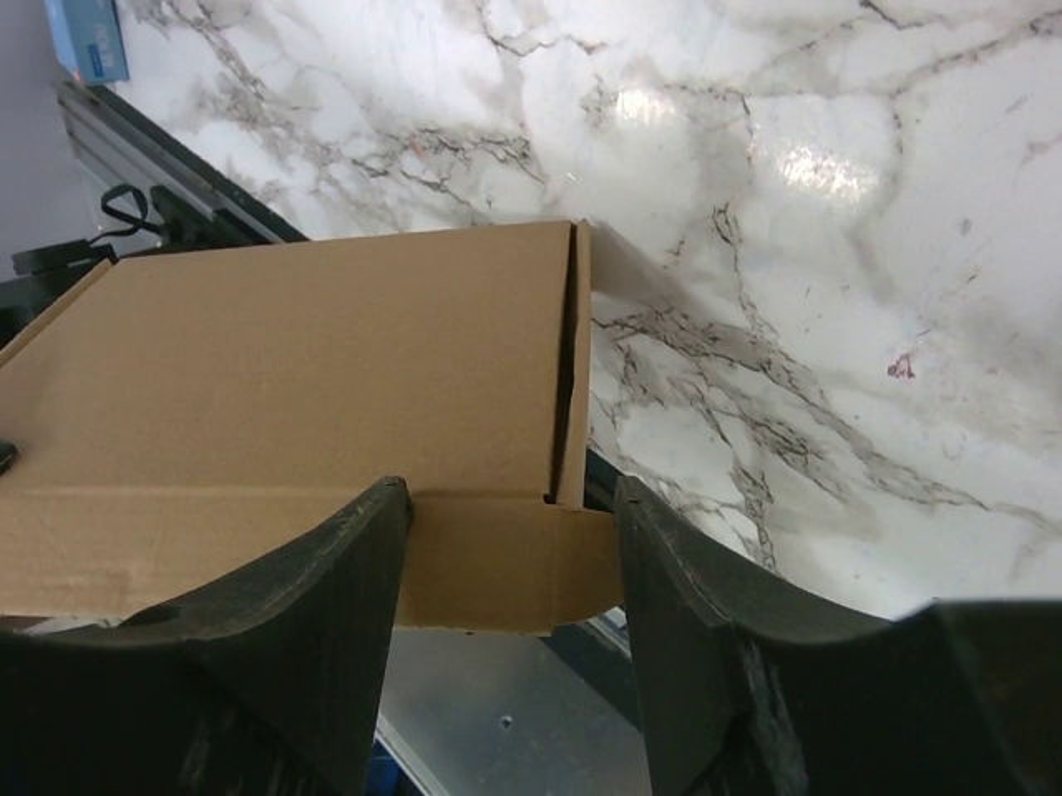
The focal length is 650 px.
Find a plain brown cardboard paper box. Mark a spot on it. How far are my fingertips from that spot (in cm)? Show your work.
Where the fingertips would meet: at (508, 487), depth ≈ 14.9 cm
Plain brown cardboard paper box: at (201, 402), depth ≈ 18.7 cm
Ahead = object depth − fingertip depth = 18.7 − 14.9 = 3.8 cm
Right of the fingertips ≈ -9.0 cm
Down from the fingertips ≈ -1.9 cm
Distance = √(ahead² + right² + down²) = √(3.8² + (-9.0)² + (-1.9)²) = 10.0 cm
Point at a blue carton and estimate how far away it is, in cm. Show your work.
Position in the image: (87, 33)
Opposite edges: (56, 46), (118, 33)
Size in the image = √((118 − 56)² + (46 − 33)²) = 63 px
Actual size ≈ 4.2 cm
Distance = focal length × actual size ÷ size in the image = 650 × 4.2 ÷ 63 = 43.3 cm
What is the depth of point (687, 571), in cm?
8.8
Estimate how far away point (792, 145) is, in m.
0.19
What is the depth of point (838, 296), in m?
0.20
